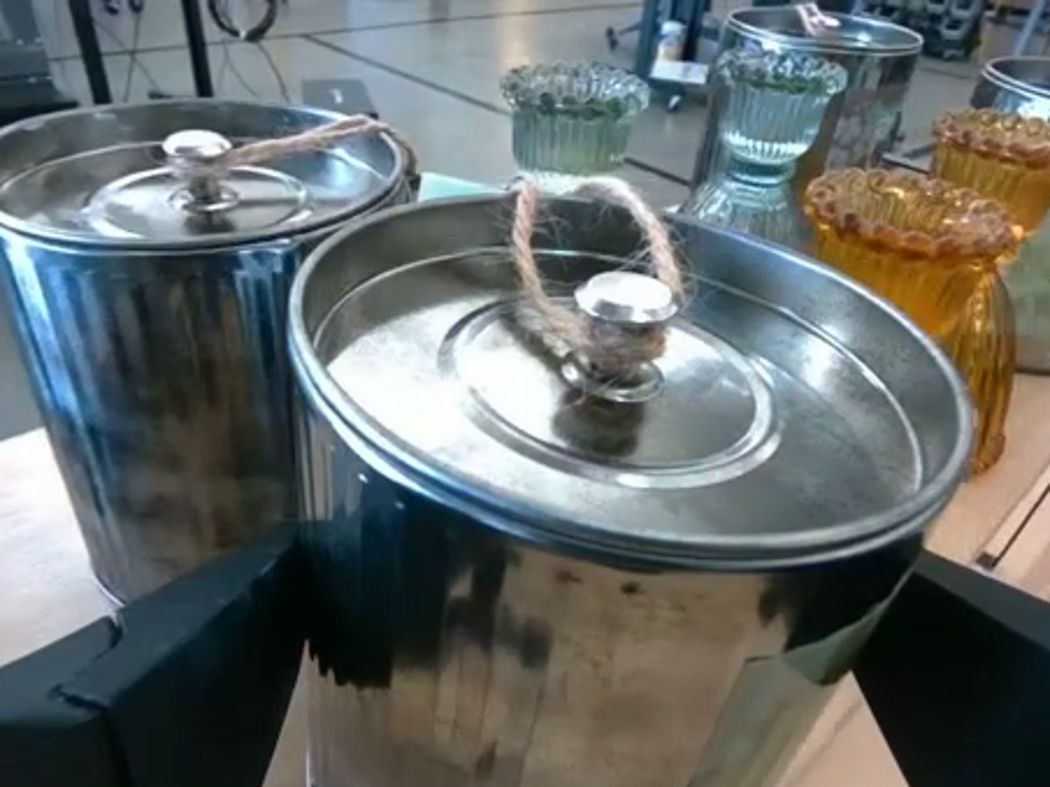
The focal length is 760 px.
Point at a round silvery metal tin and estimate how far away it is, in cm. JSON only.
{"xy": [790, 453], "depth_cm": 8.1}
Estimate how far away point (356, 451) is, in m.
0.069
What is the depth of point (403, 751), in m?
0.084
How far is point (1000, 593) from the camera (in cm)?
8.1
